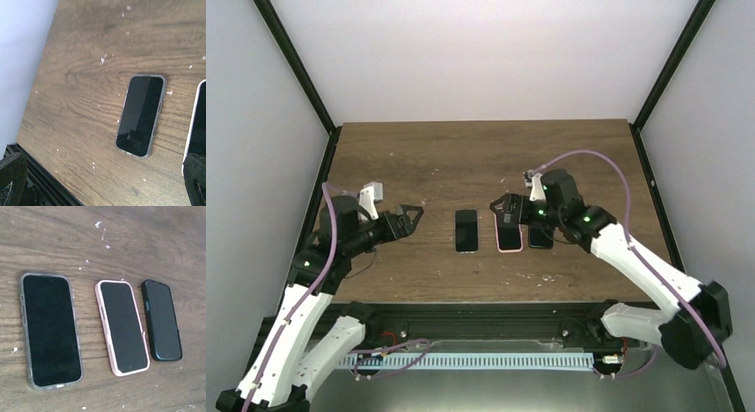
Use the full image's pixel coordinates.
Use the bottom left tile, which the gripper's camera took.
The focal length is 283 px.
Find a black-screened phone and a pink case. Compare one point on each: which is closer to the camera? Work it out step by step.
Black-screened phone: at (50, 329), depth ≈ 37.2 cm
Pink case: at (122, 327), depth ≈ 45.1 cm
Comparison: 37.2 < 45.1
Closer: black-screened phone
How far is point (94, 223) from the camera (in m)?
0.51
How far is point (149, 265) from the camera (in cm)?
57.4
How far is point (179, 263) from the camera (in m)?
0.65
